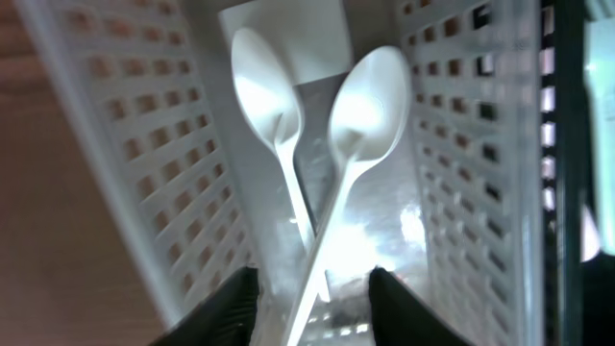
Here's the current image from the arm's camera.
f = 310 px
Input: how much do i slide the jaws over and up or down so they're lined up on the white plastic spoon at (372,100)
Use cm. Tell me briefly.
Output: Move 3.2 cm right and 3.7 cm up.
Input: Along the viewing direction, how far away is the white plastic spoon at (372,100)? Use cm. Tell me briefly.
Output: Estimated at 15.5 cm.
